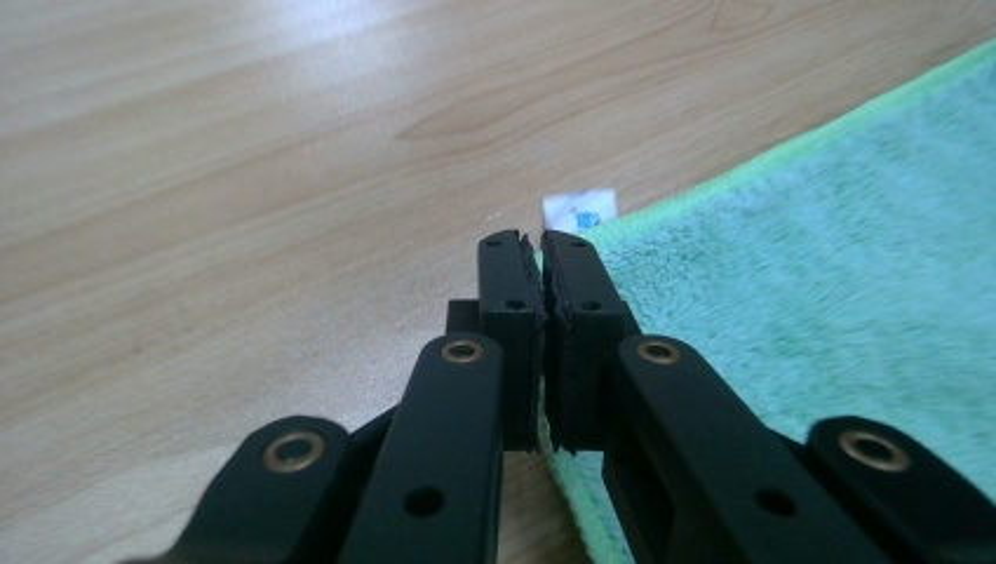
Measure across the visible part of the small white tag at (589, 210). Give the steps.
Actual span ≈ 2.3 cm
Edges: (542, 217), (617, 206)
Span in pixels = sqrt((617 - 542)^2 + (217 - 206)^2) = 76 px
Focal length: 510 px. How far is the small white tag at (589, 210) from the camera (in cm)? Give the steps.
Depth = focal length * actual span / span in pixels = 510 * 2.3 / 76 = 15.4 cm
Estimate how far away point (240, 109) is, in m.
0.150
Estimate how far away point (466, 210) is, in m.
0.143
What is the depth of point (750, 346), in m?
0.121
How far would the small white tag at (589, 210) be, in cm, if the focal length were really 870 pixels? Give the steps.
Depth = focal length * actual span / span in pixels = 870 * 2.3 / 76 = 26.3 cm
